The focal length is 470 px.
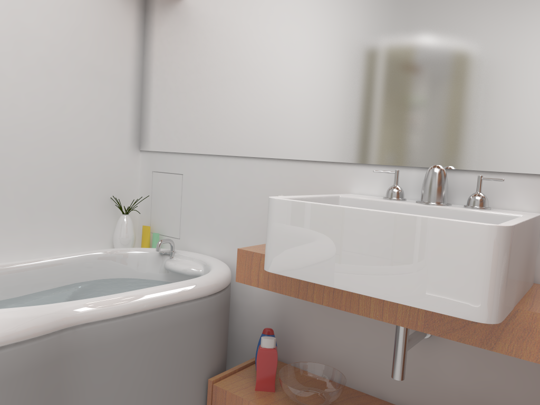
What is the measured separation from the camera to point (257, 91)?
205 cm

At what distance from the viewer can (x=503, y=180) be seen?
1388 mm

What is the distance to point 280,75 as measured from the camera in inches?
77.8

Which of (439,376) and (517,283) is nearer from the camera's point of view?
(517,283)

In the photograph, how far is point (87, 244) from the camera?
2.36m

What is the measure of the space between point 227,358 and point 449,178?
52.1 inches

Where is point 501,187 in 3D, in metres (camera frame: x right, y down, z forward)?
(0.74, -0.05, 1.49)

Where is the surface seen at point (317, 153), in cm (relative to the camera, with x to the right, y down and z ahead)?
(19, -20, 188)

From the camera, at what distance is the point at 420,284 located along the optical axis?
1.10m

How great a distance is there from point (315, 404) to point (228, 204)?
3.16 ft

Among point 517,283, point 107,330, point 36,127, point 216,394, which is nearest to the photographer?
point 517,283

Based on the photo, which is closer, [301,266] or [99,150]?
[301,266]

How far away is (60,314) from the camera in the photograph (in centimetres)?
131

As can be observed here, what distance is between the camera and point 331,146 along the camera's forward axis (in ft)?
6.03

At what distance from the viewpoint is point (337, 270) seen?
4.04 feet

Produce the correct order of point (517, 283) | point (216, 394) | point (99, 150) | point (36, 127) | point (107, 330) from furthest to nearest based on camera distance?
point (99, 150) → point (36, 127) → point (216, 394) → point (107, 330) → point (517, 283)

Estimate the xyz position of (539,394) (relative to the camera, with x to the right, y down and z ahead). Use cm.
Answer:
(83, 59, 144)

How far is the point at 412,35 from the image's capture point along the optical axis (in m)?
1.63

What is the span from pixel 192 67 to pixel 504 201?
1.53m

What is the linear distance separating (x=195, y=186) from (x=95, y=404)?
1133mm

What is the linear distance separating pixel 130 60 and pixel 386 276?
1888 millimetres

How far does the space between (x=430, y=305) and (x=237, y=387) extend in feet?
3.16
